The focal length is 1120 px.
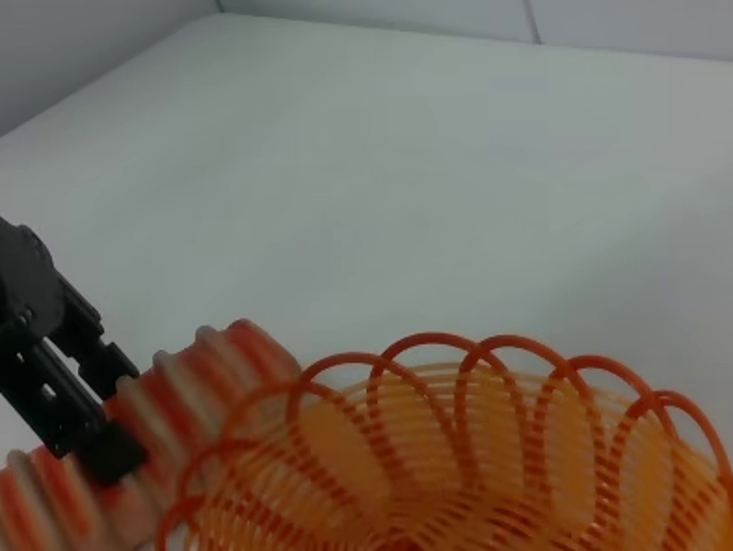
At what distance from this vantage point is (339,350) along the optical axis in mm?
516

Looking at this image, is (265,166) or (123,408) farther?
(265,166)

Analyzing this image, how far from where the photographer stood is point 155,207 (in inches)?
28.75

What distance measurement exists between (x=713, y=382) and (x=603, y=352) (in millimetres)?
48

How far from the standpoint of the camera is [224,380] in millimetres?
449

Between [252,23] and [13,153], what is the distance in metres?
0.237

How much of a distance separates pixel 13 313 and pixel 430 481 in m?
0.157

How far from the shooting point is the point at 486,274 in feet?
1.718

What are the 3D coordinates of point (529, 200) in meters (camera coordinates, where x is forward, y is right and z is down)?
(0.565, 0.081, -0.038)

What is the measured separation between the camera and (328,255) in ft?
1.942

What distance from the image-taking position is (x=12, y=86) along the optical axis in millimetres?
1016

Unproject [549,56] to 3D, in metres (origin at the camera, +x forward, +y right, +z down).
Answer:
(0.697, 0.113, -0.135)

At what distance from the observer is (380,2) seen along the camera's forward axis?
0.842 meters

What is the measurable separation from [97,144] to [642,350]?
0.554 meters

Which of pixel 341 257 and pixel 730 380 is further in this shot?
pixel 341 257

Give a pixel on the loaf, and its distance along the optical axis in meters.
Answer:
[23, 531], 0.420 meters

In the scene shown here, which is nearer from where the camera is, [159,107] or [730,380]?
[730,380]

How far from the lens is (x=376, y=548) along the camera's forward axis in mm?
378
